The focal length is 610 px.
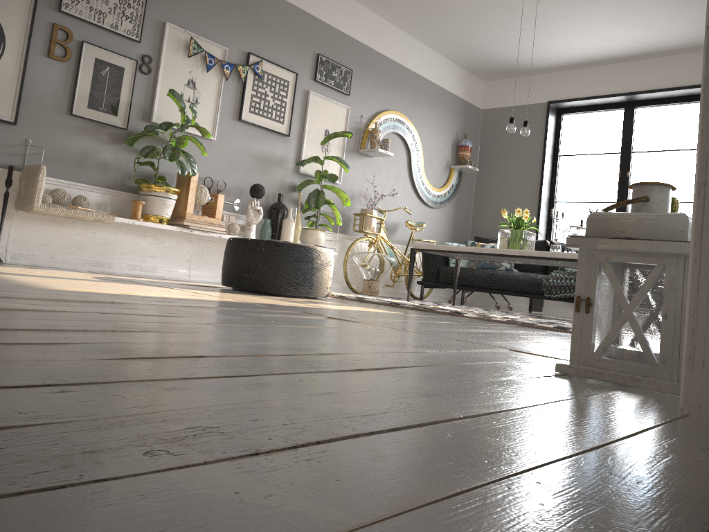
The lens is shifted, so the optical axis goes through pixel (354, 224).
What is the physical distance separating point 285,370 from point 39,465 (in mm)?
587

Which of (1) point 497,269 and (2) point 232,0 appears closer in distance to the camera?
(2) point 232,0

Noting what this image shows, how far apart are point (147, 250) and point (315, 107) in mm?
2185

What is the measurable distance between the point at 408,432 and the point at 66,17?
436 centimetres

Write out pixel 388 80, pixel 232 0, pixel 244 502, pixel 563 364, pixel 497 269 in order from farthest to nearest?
pixel 388 80 → pixel 497 269 → pixel 232 0 → pixel 563 364 → pixel 244 502

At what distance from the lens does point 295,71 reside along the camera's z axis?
5755mm

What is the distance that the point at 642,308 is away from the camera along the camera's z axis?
54.4 inches

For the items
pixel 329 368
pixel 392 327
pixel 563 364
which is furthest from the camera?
pixel 392 327

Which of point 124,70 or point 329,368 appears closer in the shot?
point 329,368

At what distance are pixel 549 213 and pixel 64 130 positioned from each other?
5.63 m

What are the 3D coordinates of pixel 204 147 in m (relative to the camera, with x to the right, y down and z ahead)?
(-1.12, -0.57, 4.59)

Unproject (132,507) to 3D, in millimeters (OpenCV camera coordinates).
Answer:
(-145, 185, 399)

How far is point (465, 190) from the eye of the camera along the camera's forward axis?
804cm

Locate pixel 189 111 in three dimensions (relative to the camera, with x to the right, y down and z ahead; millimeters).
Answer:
(-1318, -901, 4891)

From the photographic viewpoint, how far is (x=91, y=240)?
14.3 feet

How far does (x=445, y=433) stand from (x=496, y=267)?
5.72 metres

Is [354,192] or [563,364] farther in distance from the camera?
[354,192]

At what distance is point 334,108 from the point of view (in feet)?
20.1

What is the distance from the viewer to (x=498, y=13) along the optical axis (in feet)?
20.4

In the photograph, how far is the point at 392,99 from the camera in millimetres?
6839

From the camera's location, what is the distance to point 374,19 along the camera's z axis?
6.57m

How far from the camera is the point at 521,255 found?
14.5 ft

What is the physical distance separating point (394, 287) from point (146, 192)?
3358 mm
